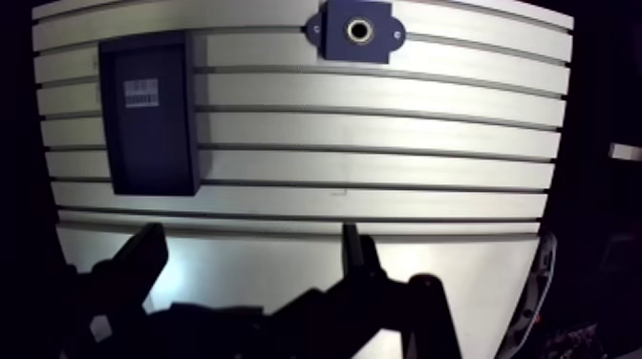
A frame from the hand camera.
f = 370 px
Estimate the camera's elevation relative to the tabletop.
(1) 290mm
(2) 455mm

(2)

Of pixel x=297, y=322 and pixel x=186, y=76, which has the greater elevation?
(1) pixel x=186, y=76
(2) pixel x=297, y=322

(2)

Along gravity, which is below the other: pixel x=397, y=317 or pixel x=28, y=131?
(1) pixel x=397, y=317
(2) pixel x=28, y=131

(2)

